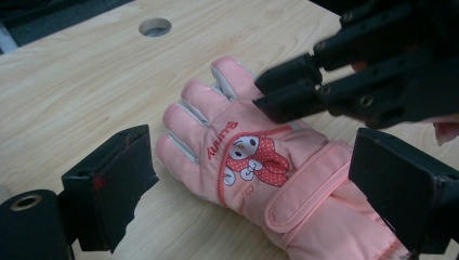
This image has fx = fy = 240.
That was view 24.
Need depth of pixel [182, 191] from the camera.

about 22.6 cm

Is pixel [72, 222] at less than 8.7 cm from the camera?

yes

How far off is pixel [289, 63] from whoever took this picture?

about 14.6 cm

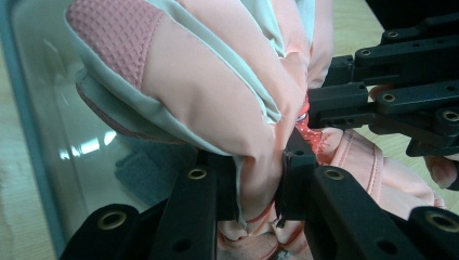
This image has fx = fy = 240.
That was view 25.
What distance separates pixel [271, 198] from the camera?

about 8.6 cm

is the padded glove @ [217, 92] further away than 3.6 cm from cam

yes

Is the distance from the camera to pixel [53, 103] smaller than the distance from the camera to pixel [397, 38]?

no

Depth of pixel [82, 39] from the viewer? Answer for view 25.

about 6.1 cm

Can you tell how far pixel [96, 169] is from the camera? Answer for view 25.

about 18.6 cm

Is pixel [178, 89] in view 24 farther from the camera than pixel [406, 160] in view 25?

no

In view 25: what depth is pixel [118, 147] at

about 19.8 cm

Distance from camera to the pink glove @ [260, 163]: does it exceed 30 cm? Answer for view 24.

no

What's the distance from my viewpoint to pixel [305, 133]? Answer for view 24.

about 16.2 cm

